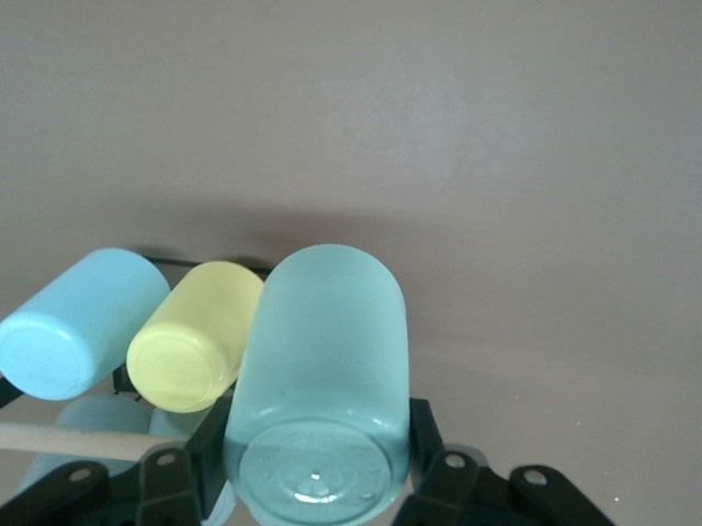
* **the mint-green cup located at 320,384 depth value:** 124 millimetres
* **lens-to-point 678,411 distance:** 412 millimetres
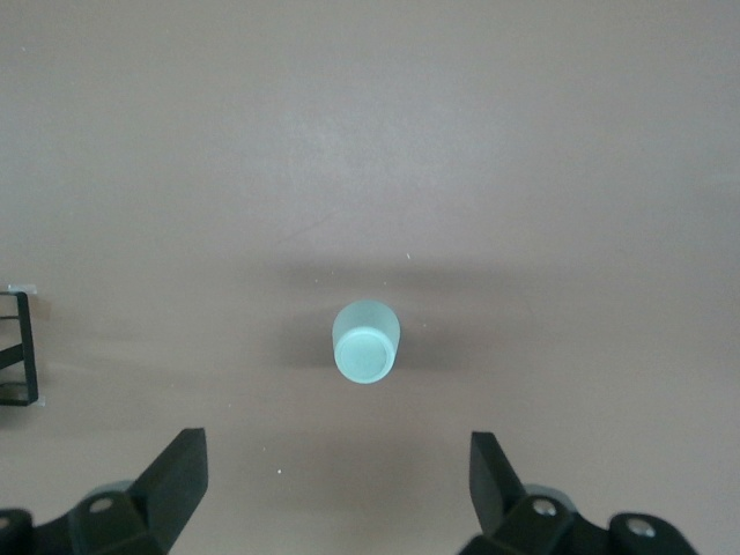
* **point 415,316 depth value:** 501 millimetres
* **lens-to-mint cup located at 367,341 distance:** 420 millimetres
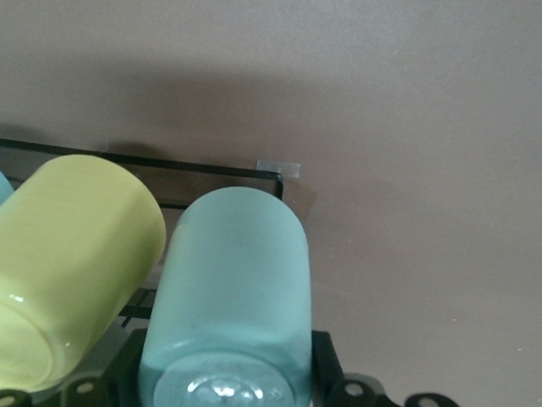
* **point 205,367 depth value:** 122 millimetres
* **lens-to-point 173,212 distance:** 287 millimetres
